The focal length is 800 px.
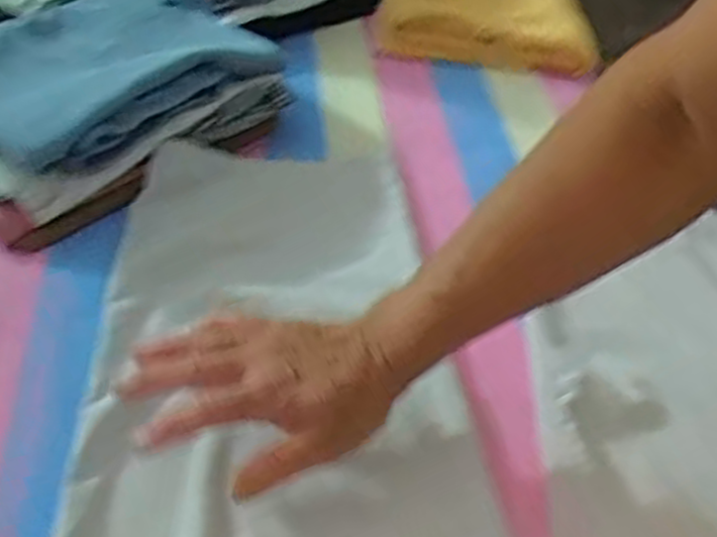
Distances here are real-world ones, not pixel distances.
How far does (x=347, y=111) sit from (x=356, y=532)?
40.4 cm

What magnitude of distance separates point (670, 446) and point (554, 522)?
97 millimetres

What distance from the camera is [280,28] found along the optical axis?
0.789 metres

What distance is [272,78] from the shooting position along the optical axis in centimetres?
66.8

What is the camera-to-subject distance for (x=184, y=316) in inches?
20.71

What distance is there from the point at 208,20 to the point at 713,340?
0.503 metres

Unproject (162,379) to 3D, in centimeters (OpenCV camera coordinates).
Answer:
(-10.5, 5.9, 42.2)

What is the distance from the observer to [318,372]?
0.411 m

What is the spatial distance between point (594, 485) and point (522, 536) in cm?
5.5

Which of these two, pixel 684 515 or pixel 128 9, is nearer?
pixel 684 515

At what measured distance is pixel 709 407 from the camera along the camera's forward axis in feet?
1.714

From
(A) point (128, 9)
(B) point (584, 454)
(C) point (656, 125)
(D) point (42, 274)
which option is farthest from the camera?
(A) point (128, 9)

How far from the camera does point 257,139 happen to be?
0.659 metres

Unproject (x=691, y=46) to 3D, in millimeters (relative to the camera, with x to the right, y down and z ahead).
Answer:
(140, -93, 343)

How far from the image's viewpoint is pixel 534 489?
0.455 m

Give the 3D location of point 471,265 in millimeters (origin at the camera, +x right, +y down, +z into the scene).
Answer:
(56, -1, 403)

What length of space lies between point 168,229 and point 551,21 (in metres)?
0.443

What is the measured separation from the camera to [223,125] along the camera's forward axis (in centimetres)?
64.1

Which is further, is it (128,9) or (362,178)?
(128,9)

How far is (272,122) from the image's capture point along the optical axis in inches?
26.24

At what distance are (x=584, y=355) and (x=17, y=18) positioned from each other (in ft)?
1.825

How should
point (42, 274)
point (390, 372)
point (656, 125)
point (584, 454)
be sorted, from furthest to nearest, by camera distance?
point (42, 274) > point (584, 454) > point (390, 372) > point (656, 125)
